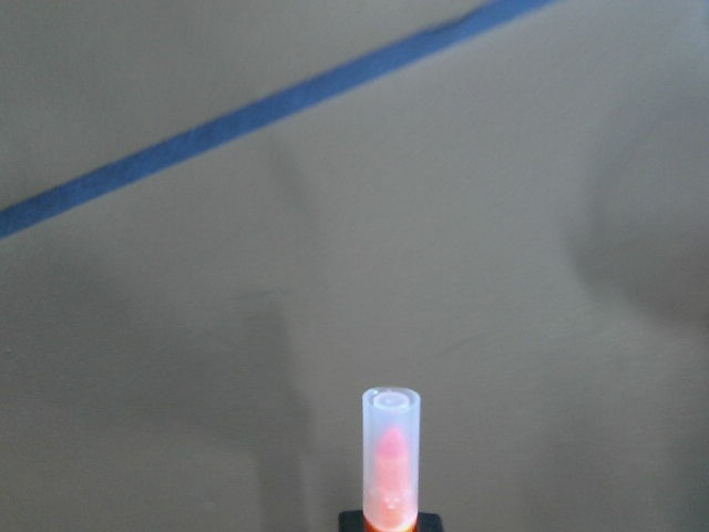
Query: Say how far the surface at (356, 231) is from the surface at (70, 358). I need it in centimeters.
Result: Approximately 12.4 cm
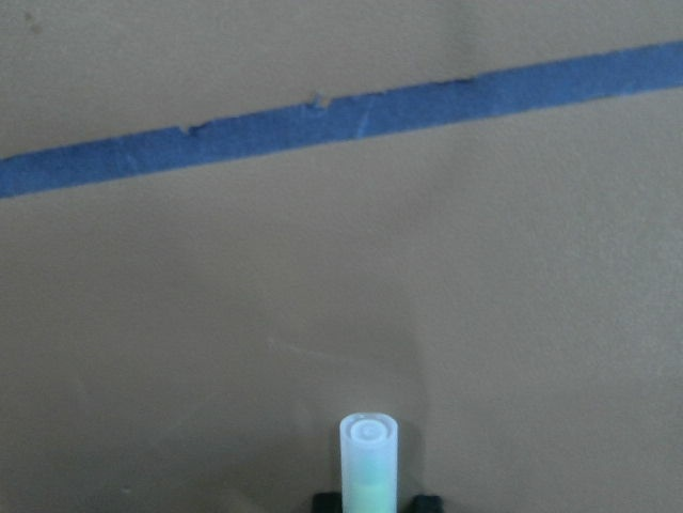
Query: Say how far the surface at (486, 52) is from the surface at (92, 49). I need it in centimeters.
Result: Approximately 9.1 cm
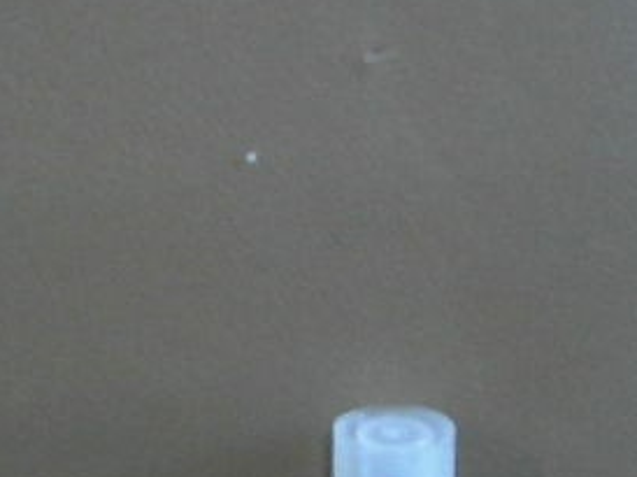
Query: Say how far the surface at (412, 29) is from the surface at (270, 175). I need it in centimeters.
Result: Approximately 2.6 cm
